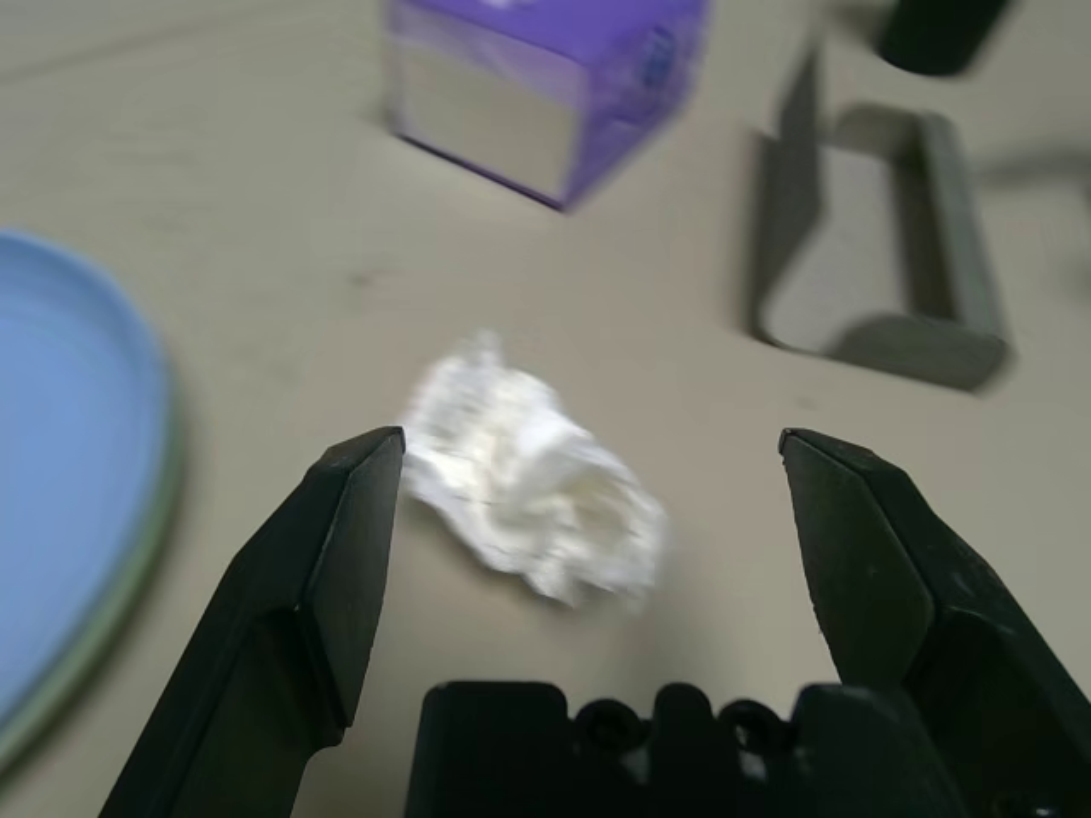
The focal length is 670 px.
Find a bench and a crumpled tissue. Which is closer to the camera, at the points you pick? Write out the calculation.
Bench: at (258, 224), depth ≈ 26.6 cm
Crumpled tissue: at (537, 486), depth ≈ 16.7 cm
Compare the depths: 16.7 < 26.6
Closer: crumpled tissue
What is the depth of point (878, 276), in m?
0.271
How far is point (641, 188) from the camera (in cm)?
29.8
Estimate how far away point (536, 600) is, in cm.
17.8
